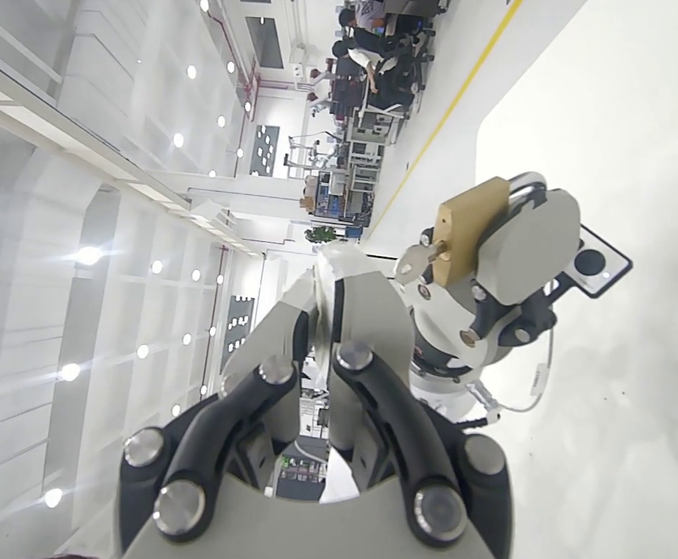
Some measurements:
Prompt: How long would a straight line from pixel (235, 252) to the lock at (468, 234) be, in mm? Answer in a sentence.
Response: Pixel (235, 252) and the lock at (468, 234) are 7761 mm apart.

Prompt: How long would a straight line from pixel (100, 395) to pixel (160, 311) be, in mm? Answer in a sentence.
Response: Pixel (100, 395) and pixel (160, 311) are 1772 mm apart.

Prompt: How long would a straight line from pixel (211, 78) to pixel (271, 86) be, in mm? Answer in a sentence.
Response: Pixel (211, 78) and pixel (271, 86) are 1412 mm apart.

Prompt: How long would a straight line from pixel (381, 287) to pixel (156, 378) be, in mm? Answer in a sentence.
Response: Pixel (381, 287) and pixel (156, 378) are 7101 mm apart.

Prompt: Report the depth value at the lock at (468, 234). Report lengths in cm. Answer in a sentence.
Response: Relative to the camera, the lock at (468, 234) sits at a depth of 22 cm.

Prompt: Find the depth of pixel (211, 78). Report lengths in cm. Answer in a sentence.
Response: The z-distance from the camera to pixel (211, 78) is 627 cm.

